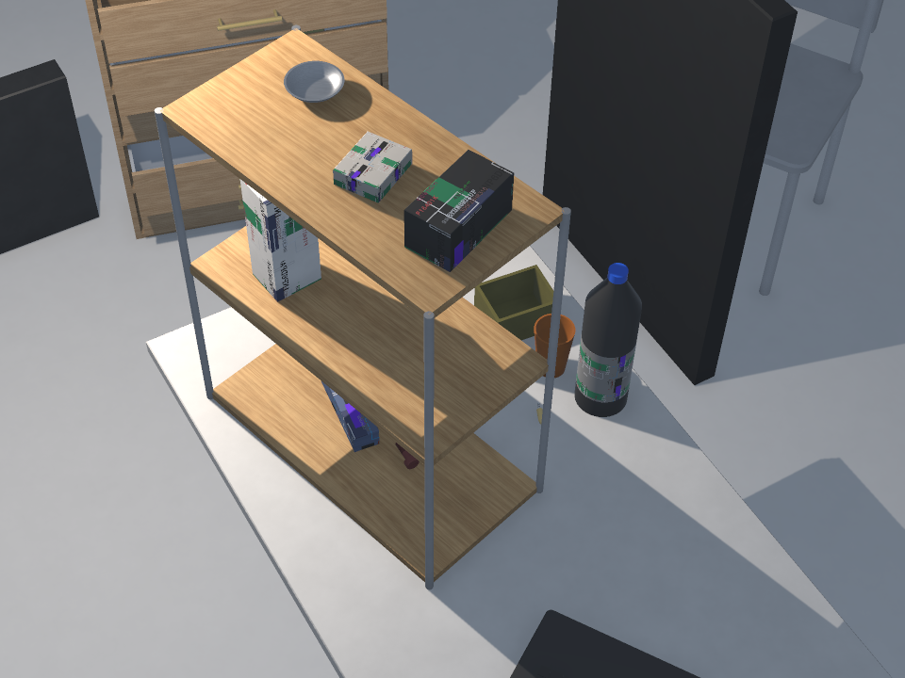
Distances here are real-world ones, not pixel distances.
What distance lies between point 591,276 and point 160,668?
1.49m

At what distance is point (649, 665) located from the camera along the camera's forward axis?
2.23 meters

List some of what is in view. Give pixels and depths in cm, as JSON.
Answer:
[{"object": "box", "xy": [279, 247], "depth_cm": 217.3}]

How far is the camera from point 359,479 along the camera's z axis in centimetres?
242.5

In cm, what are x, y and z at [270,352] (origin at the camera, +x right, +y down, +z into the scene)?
(-30.7, 2.3, 258.8)

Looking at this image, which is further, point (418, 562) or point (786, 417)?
point (786, 417)

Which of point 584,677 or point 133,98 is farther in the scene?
point 133,98

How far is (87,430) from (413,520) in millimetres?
1500

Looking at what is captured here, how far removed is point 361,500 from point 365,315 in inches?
12.95

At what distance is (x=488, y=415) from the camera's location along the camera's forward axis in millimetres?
2128

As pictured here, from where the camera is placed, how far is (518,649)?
88.71 inches

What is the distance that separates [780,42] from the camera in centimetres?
294.8

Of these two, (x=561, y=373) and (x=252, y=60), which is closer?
(x=252, y=60)

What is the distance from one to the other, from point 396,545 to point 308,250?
1.571ft

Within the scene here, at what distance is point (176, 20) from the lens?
341.8cm

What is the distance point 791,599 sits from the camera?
231.2 cm

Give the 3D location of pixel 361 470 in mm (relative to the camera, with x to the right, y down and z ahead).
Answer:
(-144, 208, 2437)

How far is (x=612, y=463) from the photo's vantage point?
2.47 metres
